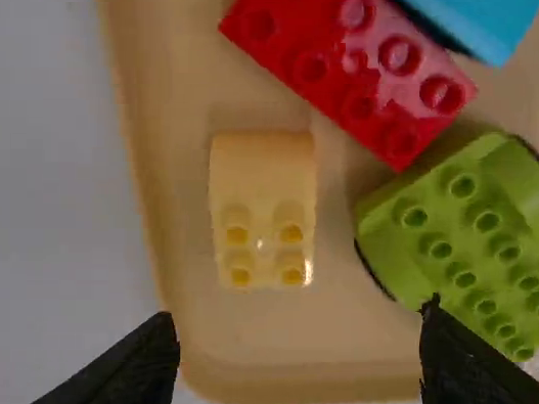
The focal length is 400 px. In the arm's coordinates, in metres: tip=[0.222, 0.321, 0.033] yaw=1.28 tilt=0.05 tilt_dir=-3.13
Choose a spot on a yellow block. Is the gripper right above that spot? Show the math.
Yellow block: pixel (264, 214)
Going straight down, the gripper lands at: (300, 242)
Error right in the image: about -0.012 m
Error up in the image: about 0.011 m
Image right, in the arm's axes = (cos(yaw), sin(yaw)) = (cos(1.28), sin(1.28)) = (0.287, 0.958)
Image up, in the arm's axes = (-sin(yaw), cos(yaw)) = (-0.958, 0.287)
Move = error right * image right + error up * image up = -0.012 * (0.287, 0.958) + 0.011 * (-0.958, 0.287) = (-0.014, -0.008) m
New position = tip + move = (0.222, 0.321) + (-0.014, -0.008) = (0.208, 0.313) m
Length of the move = sqrt((-0.014)^2 + (-0.008)^2) = 0.016 m
Lined up (within 0.02 m)? 0.016 < 0.02, so yes
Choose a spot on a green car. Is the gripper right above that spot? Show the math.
Green car: pixel (483, 249)
Going straight down, the gripper lands at: (300, 242)
Error right in the image: about 0.059 m
Error up in the image: about -0.001 m
Image right, in the arm's axes = (cos(yaw), sin(yaw)) = (cos(1.28), sin(1.28)) = (0.287, 0.958)
Image up, in the arm's axes = (-sin(yaw), cos(yaw)) = (-0.958, 0.287)
Move = error right * image right + error up * image up = 0.059 * (0.287, 0.958) + (-0.001) * (-0.958, 0.287) = (0.018, 0.056) m
New position = tip + move = (0.222, 0.321) + (0.018, 0.056) = (0.240, 0.377) m
Length of the move = sqrt(0.018^2 + 0.056^2) = 0.059 m
Lined up (within 0.02 m)? 0.059 >= 0.02, so no
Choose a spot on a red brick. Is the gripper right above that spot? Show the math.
Red brick: pixel (345, 49)
Going straight down, the gripper lands at: (300, 242)
Error right in the image: about 0.011 m
Error up in the image: about 0.061 m
Image right, in the arm's axes = (cos(yaw), sin(yaw)) = (cos(1.28), sin(1.28)) = (0.287, 0.958)
Image up, in the arm's axes = (-sin(yaw), cos(yaw)) = (-0.958, 0.287)
Move = error right * image right + error up * image up = 0.011 * (0.287, 0.958) + 0.061 * (-0.958, 0.287) = (-0.055, 0.028) m
New position = tip + move = (0.222, 0.321) + (-0.055, 0.028) = (0.167, 0.349) m
Length of the move = sqrt((-0.055)^2 + 0.028^2) = 0.062 m
Lined up (within 0.02 m)? 0.062 >= 0.02, so no
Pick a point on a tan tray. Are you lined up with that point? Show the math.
Tan tray: pixel (310, 387)
Going straight down, the gripper lands at: (300, 242)
Error right in the image: about 0.004 m
Error up in the image: about -0.090 m
Image right, in the arm's axes = (cos(yaw), sin(yaw)) = (cos(1.28), sin(1.28)) = (0.287, 0.958)
Image up, in the arm's axes = (-sin(yaw), cos(yaw)) = (-0.958, 0.287)
Move = error right * image right + error up * image up = 0.004 * (0.287, 0.958) + (-0.090) * (-0.958, 0.287) = (0.087, -0.022) m
New position = tip + move = (0.222, 0.321) + (0.087, -0.022) = (0.309, 0.299) m
Length of the move = sqrt(0.087^2 + (-0.022)^2) = 0.090 m
Lined up (within 0.02 m)? 0.090 >= 0.02, so no
